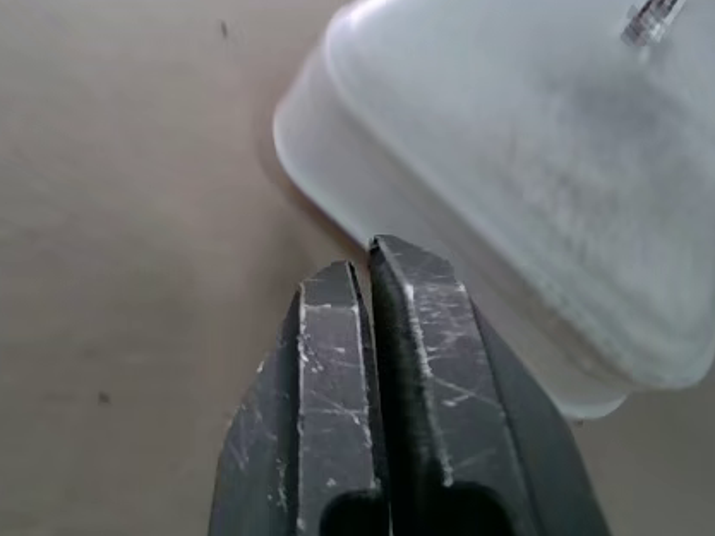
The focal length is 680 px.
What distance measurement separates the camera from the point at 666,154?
154 millimetres

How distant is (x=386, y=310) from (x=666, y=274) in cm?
7.0

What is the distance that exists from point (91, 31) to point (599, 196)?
10.1 centimetres

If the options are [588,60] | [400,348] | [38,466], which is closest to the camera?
[400,348]

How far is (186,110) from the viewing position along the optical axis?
0.122 metres

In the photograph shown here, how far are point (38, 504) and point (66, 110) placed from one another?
0.064m

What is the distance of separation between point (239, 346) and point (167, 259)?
0.061 ft

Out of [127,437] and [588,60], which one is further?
[588,60]

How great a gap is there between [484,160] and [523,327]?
3.3 centimetres

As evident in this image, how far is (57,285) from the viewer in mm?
98

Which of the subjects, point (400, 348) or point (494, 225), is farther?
point (494, 225)

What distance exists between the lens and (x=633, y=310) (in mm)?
118

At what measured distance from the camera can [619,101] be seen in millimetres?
153

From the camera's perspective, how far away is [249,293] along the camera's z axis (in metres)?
0.112

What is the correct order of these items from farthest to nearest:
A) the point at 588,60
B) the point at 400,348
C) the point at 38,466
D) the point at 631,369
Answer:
the point at 588,60 → the point at 631,369 → the point at 38,466 → the point at 400,348

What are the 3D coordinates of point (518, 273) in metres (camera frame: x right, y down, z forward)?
(0.028, 0.001, 0.122)

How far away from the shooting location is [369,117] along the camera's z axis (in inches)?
5.08

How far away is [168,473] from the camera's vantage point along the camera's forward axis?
0.093 m

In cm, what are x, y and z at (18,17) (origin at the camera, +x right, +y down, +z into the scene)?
(-6.1, -4.5, 11.4)

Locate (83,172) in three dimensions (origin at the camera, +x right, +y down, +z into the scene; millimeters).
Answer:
(-45, -16, 108)

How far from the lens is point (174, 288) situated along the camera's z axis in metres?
0.106

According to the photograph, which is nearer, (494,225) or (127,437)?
(127,437)
